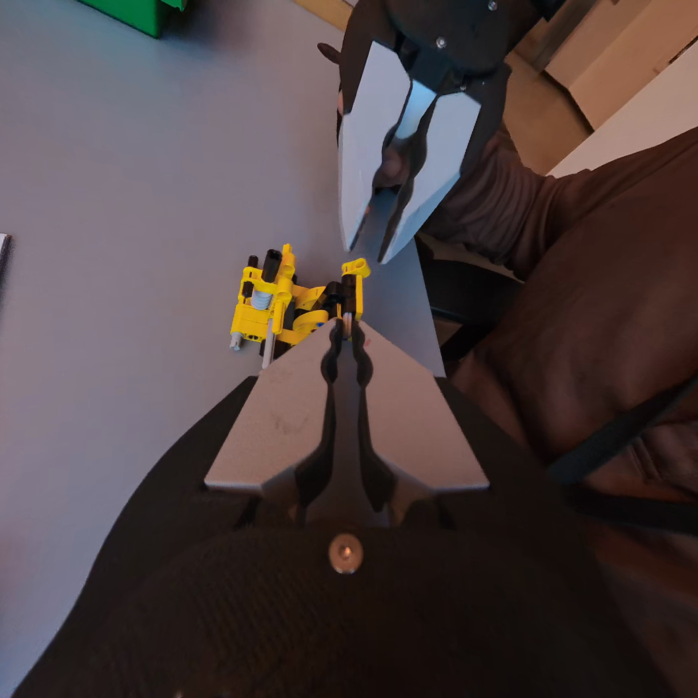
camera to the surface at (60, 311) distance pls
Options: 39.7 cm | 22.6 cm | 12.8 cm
12.8 cm
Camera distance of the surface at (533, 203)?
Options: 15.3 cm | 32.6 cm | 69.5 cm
32.6 cm
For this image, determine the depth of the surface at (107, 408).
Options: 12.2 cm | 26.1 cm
12.2 cm
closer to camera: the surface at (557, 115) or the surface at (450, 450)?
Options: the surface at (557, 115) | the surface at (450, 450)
the surface at (450, 450)
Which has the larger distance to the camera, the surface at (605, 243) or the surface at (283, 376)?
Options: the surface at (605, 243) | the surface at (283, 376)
the surface at (605, 243)
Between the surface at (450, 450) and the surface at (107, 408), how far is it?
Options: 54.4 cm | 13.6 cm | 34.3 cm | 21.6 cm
13.6 cm
